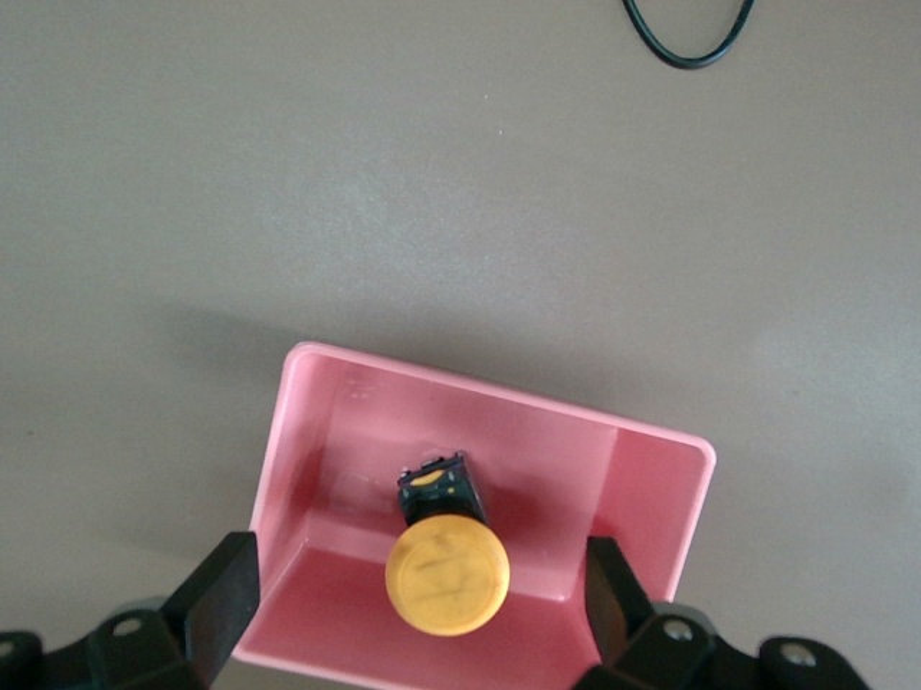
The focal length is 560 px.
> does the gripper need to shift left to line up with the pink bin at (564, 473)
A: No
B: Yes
A
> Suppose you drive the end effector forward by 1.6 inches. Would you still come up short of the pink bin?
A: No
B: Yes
B
